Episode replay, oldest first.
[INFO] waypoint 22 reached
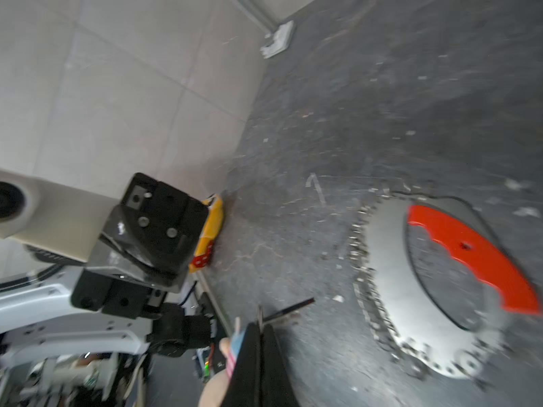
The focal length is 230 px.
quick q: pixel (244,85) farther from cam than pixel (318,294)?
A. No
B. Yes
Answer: B.
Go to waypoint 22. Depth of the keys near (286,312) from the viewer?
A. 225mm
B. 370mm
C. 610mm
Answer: B.
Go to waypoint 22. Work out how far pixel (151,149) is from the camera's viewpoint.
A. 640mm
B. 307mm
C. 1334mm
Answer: A.
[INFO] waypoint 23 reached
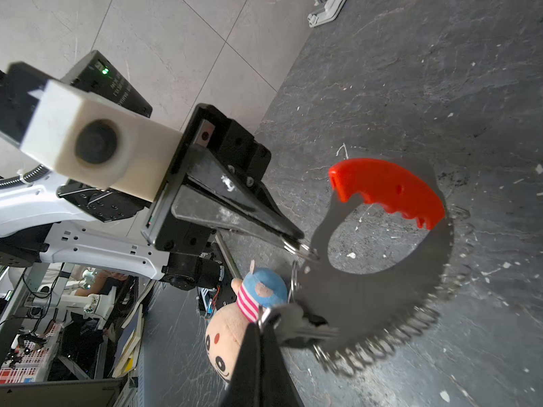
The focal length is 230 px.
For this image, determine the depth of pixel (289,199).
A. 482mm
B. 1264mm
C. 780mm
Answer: A.
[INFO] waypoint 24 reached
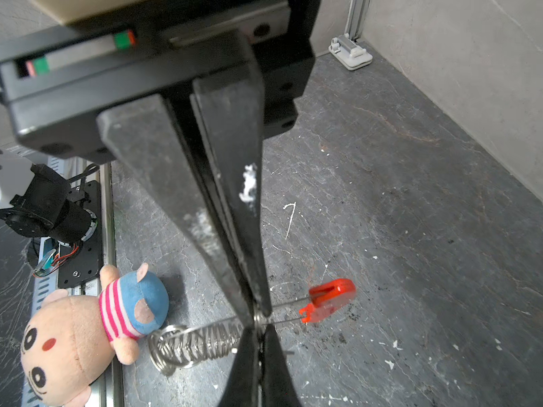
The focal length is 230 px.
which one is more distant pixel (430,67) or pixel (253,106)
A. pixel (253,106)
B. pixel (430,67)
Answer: B.
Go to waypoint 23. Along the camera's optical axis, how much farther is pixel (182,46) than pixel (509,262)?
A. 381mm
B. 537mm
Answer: A.
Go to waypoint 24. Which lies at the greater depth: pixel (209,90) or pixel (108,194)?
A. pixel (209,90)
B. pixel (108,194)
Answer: B.
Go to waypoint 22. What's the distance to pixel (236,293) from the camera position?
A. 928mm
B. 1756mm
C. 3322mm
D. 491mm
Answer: D.
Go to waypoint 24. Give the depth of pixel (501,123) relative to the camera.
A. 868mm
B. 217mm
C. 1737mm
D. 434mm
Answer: D.
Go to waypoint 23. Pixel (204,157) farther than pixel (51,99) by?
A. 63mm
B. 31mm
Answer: A.
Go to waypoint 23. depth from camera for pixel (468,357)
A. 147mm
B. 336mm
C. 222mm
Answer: C.
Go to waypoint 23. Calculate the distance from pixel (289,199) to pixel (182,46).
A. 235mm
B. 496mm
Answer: B.
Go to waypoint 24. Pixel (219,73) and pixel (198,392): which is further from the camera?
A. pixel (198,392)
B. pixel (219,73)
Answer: A.
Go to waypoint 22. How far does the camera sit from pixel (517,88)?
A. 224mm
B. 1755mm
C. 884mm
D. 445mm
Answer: A.
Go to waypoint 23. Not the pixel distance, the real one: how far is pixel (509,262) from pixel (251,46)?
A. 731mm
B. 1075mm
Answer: A.
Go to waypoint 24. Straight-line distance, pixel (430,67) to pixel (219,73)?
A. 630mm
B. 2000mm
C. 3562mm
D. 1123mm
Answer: A.
